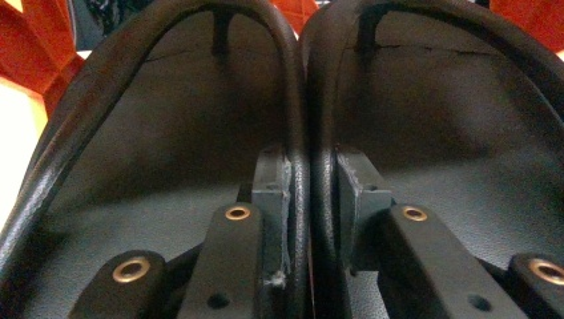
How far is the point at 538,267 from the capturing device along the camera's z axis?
0.058m

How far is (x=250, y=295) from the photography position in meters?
0.050
